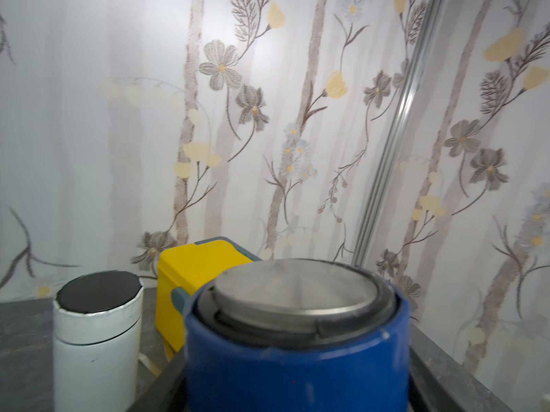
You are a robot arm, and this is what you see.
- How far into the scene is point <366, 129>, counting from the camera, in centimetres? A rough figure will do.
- roughly 76 cm
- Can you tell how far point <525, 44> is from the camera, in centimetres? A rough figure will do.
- roughly 50 cm
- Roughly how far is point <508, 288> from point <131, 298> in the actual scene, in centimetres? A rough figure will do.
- roughly 77 cm
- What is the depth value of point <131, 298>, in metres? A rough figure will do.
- roughly 0.23 m
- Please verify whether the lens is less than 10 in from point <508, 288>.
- no
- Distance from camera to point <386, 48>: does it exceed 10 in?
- yes
